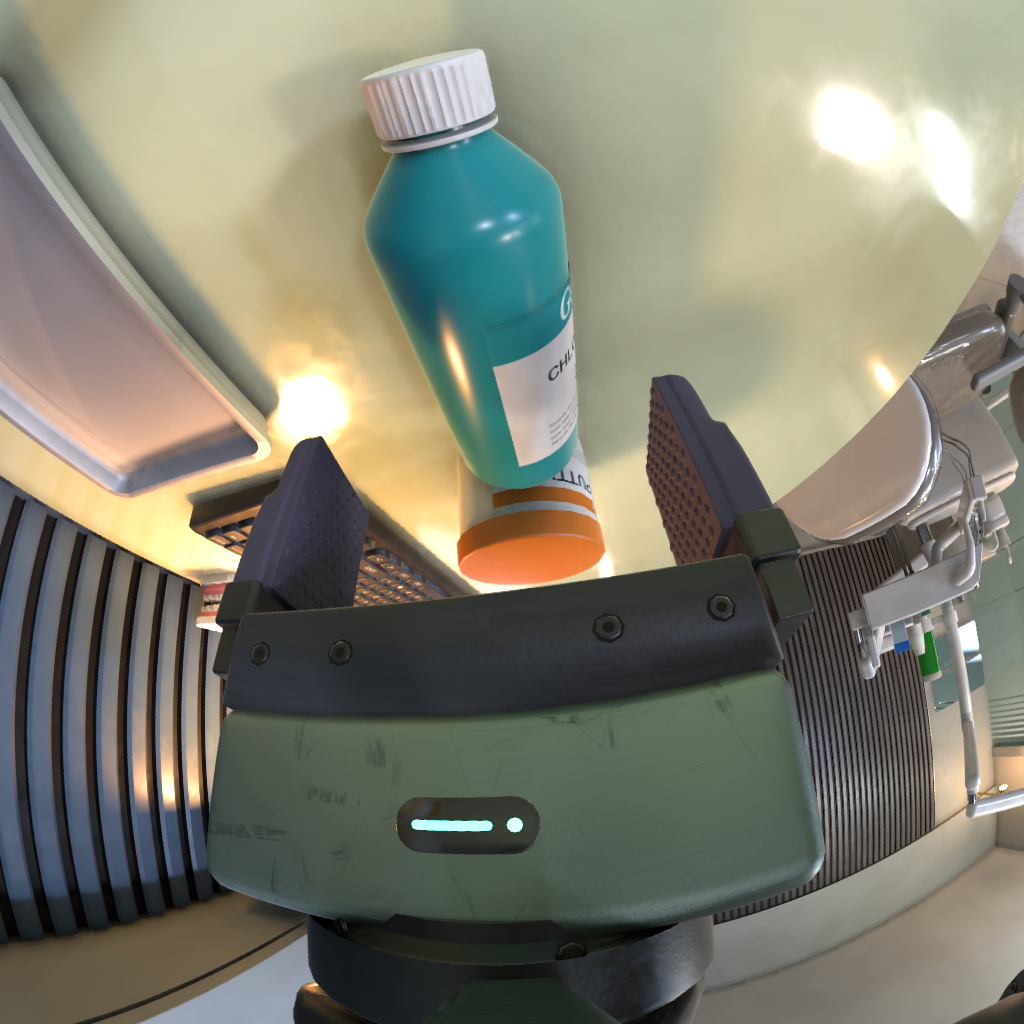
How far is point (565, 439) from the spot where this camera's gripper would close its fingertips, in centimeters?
5.5

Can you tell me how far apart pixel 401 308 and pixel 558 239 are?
47 millimetres

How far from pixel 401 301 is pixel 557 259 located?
1.72 inches

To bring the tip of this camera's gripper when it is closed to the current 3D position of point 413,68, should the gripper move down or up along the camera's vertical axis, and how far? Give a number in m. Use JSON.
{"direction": "up", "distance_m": 0.072}

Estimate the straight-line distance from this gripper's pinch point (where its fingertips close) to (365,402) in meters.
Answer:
0.113

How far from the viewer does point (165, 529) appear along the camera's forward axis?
0.311m

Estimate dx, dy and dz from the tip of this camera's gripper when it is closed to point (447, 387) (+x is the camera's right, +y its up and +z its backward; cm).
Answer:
(-1.5, 2.2, -0.8)

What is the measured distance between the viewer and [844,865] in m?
1.275

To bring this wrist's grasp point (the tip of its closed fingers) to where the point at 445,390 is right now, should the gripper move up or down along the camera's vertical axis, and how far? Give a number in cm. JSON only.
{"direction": "up", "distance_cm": 2.2}

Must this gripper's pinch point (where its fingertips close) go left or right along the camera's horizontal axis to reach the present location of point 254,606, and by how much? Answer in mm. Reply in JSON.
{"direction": "left", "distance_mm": 50}

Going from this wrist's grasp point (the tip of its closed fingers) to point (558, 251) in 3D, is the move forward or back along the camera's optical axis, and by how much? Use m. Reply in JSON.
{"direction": "back", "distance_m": 0.027}

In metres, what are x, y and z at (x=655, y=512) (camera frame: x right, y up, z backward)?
(0.126, 0.000, -0.372)

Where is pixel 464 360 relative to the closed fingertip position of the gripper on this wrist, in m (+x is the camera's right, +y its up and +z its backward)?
(-0.008, 0.026, 0.008)

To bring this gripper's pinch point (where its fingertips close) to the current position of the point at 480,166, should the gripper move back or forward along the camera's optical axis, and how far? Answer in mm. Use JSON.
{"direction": "back", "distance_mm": 51}

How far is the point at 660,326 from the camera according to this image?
0.594ft

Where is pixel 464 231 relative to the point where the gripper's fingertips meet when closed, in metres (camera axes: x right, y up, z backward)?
(-0.005, 0.045, 0.045)

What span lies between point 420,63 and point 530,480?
15.7cm

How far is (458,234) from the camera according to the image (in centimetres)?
8.5

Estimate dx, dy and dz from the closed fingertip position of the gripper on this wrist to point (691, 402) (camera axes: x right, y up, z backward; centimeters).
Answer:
(5.1, 0.9, 3.0)

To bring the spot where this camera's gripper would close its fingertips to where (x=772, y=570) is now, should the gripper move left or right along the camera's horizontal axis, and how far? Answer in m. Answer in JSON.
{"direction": "right", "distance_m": 0.053}
